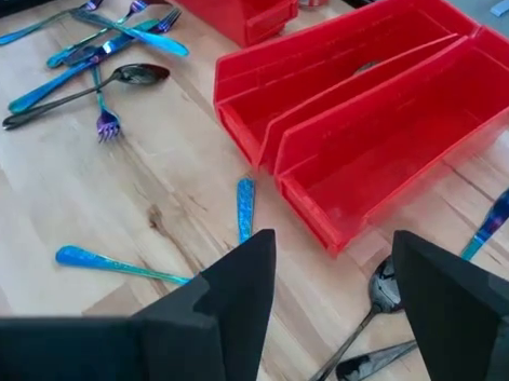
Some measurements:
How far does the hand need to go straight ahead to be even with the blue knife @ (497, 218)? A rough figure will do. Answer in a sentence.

To be level with the blue knife @ (497, 218), the gripper must still advance 25 centimeters.

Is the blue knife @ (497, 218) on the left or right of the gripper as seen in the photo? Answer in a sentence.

From the hand's current position, the blue knife @ (497, 218) is to the right.

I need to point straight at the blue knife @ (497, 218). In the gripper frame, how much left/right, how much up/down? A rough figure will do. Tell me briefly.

You'd move 20 centimeters to the right and 11 centimeters down.

